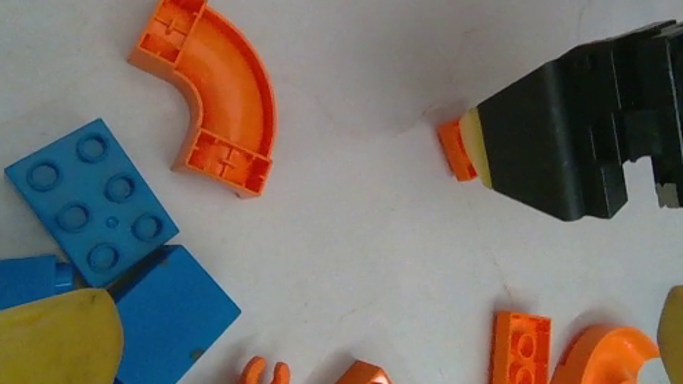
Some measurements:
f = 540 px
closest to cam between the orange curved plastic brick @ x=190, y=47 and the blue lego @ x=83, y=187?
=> the blue lego
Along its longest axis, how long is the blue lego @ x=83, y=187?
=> 4.7 centimeters
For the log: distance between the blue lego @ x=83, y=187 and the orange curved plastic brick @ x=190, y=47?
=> 6.5 centimeters
